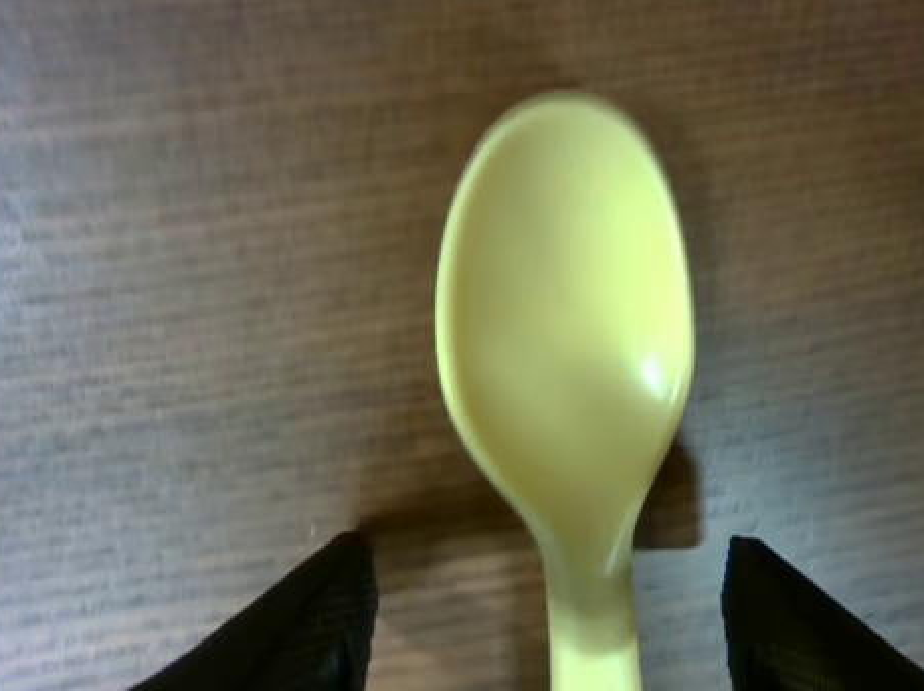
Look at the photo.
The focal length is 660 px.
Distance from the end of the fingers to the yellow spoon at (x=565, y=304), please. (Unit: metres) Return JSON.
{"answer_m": 0.040}
